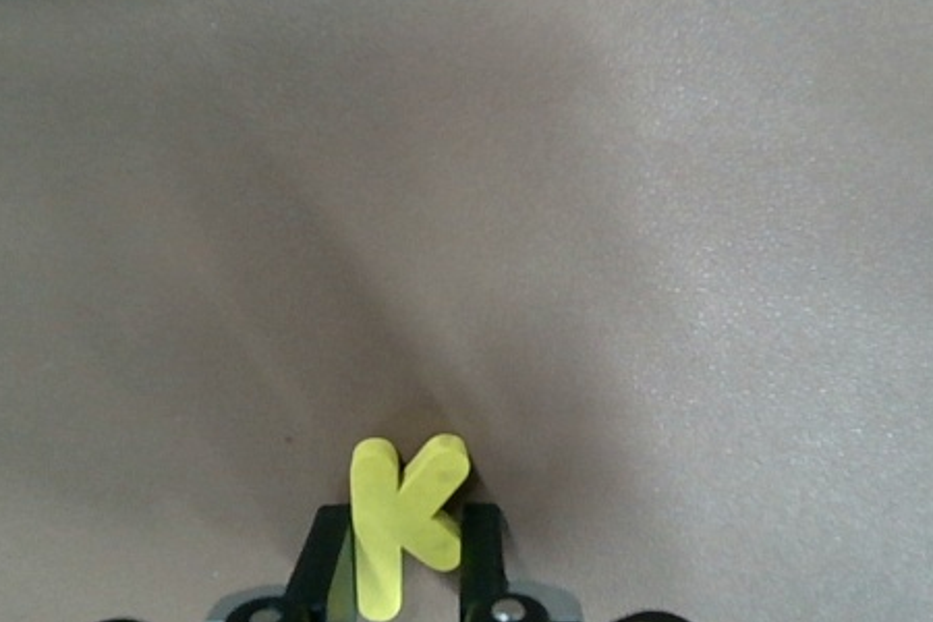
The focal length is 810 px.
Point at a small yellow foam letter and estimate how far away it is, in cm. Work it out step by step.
Location: (399, 513)
Endpoints: (355, 531), (457, 525)
Size in the image = √((457 − 355)² + (531 − 525)²) = 102 px
Actual size ≈ 1.9 cm
Depth = focal length × actual size / size in the image = 810 × 1.9 / 102 = 15.1 cm
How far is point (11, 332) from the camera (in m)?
0.16
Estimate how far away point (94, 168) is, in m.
0.15
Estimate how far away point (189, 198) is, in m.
0.15
